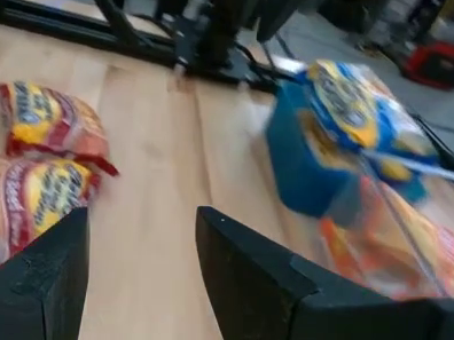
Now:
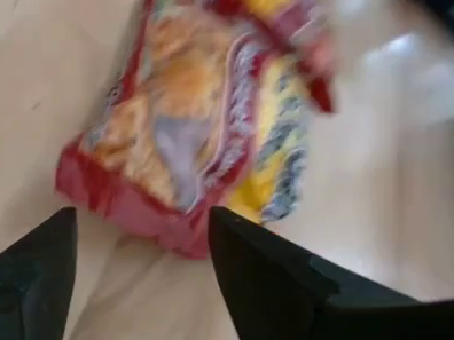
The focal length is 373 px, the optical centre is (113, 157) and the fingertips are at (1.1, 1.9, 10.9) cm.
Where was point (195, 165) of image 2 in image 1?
out of view
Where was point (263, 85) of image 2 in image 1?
[27, 181]
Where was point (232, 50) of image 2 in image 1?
[5, 172]
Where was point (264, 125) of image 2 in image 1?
[32, 200]
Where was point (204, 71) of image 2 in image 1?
out of view
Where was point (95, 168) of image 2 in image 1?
out of view
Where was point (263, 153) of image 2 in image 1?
[40, 216]
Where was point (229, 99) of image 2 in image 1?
[5, 195]
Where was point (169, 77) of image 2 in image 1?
out of view
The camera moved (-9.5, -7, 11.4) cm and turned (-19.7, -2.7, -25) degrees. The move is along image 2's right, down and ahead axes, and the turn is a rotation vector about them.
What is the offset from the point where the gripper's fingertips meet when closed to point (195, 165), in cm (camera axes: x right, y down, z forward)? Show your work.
Match in image 1: out of view, so can't triangulate
Depth by eye ~ 14.0 cm
Right of the camera = (x - centre x) * depth / focal length = (195 - 113) * 14.0 / 373 = 3.1 cm
Down from the camera = (y - centre y) * depth / focal length = (165 - 157) * 14.0 / 373 = 0.3 cm
Offset = (right, down, depth) - fingertips = (3.1, 0.3, 14.0) - (1.1, 1.9, 10.9) = (2.0, -1.6, 3.1) cm
Between the fingers? no
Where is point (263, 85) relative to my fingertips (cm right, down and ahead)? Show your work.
Match in image 1: (27, 181)
Lens distortion: small
Corrected for the turn = (27, 181) rotated by (19.7, 2.7, 25) degrees = (67, 17)
Parallax in x = 67 - 263 = -196 px
Pixels from centre = 67 - 113 = -46 px
Depth = (focal length * move right - pixels from centre * move ahead) / parallax = (373 * (-9.5) - (-46) * 11.4) / (-196) = (-3543.5 - (-524.4)) / (-196) = -3019.1 / (-196) = 15.4 cm
Right of the camera = (x - centre x) * depth / focal length = (263 - 113) * 15.4 / 373 = 6.2 cm
Down from the camera = (y - centre y) * depth / focal length = (85 - 157) * 15.4 / 373 = -3.0 cm
Offset = (right, down, depth) - fingertips = (6.2, -3.0, 15.4) - (1.1, 1.9, 10.9) = (5.1, -4.9, 4.5) cm
Between the fingers? no
